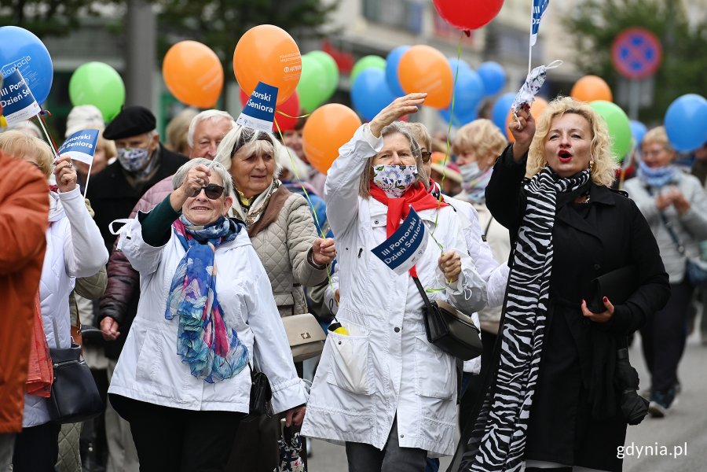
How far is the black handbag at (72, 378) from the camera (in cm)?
973.4
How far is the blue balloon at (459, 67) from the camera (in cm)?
2534.4
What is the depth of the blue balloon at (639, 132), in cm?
2832.8
